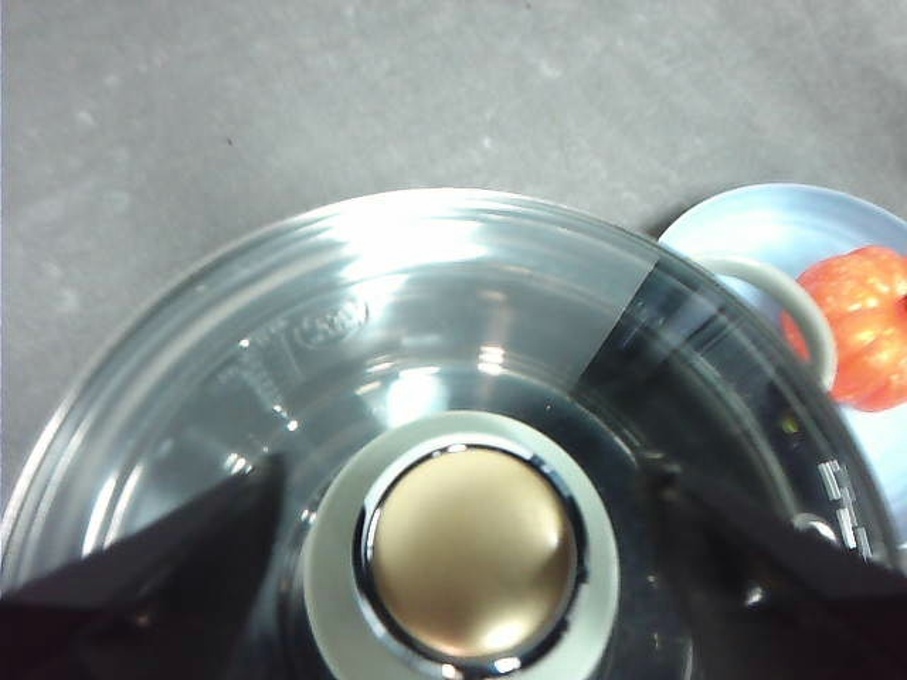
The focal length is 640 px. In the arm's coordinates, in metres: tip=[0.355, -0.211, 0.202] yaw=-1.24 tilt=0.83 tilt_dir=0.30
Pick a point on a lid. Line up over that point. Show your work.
Lid: pixel (326, 346)
Going straight down, the gripper lands at: (463, 470)
Offset right in the picture ~ -0.045 m
Offset up in the picture ~ 0.064 m
Picture right, in the arm's axes = (cos(yaw), sin(yaw)) = (cos(-1.24), sin(-1.24)) = (0.325, -0.946)
Picture up, in the arm's axes = (-sin(yaw), cos(yaw)) = (0.946, 0.325)
Move = offset right * picture right + offset up * picture up = -0.045 * (0.325, -0.946) + 0.064 * (0.946, 0.325) = (0.046, 0.063) m
New position = tip + move = (0.355, -0.211) + (0.046, 0.063) = (0.401, -0.148) m
Distance to move = sqrt(0.046**2 + 0.063**2) = 0.078 m
Lined up already (within 0.02 m)? 0.078 >= 0.02, so no
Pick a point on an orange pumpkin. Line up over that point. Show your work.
Orange pumpkin: pixel (858, 286)
Going straight down, the gripper lands at: (463, 470)
Offset right in the picture ~ 0.198 m
Offset up in the picture ~ 0.132 m
Picture right, in the arm's axes = (cos(yaw), sin(yaw)) = (cos(-1.24), sin(-1.24)) = (0.325, -0.946)
Picture up, in the arm's axes = (-sin(yaw), cos(yaw)) = (0.946, 0.325)
Move = offset right * picture right + offset up * picture up = 0.198 * (0.325, -0.946) + 0.132 * (0.946, 0.325) = (0.189, -0.144) m
New position = tip + move = (0.355, -0.211) + (0.189, -0.144) = (0.544, -0.355) m
Distance to move = sqrt(0.189**2 + (-0.144)**2) = 0.238 m
Lined up already (within 0.02 m)? 0.238 >= 0.02, so no
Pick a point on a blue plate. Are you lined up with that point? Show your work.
Blue plate: pixel (785, 225)
Going straight down, the gripper lands at: (463, 470)
Offset right in the picture ~ 0.197 m
Offset up in the picture ~ 0.200 m
Picture right, in the arm's axes = (cos(yaw), sin(yaw)) = (cos(-1.24), sin(-1.24)) = (0.325, -0.946)
Picture up, in the arm's axes = (-sin(yaw), cos(yaw)) = (0.946, 0.325)
Move = offset right * picture right + offset up * picture up = 0.197 * (0.325, -0.946) + 0.200 * (0.946, 0.325) = (0.253, -0.121) m
New position = tip + move = (0.355, -0.211) + (0.253, -0.121) = (0.608, -0.332) m
Distance to move = sqrt(0.253**2 + (-0.121)**2) = 0.280 m
Lined up (within 0.02 m)? 0.280 >= 0.02, so no
